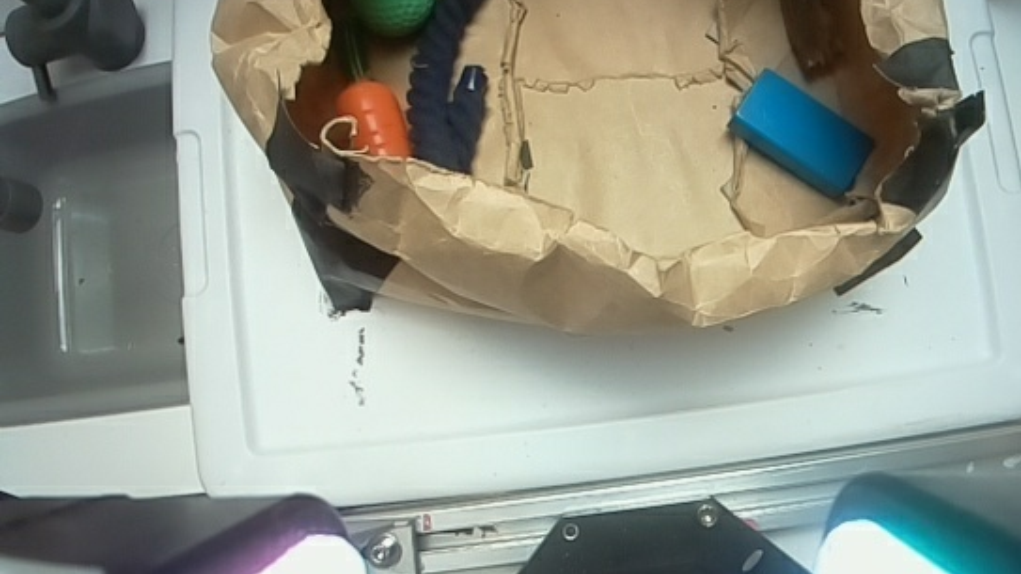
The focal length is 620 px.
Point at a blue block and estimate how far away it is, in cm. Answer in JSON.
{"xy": [813, 143], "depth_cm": 27.7}
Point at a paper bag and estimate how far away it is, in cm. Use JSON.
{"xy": [612, 209], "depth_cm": 30.0}
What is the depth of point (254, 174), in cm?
30.3
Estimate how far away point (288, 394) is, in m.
0.294
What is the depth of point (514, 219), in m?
0.187
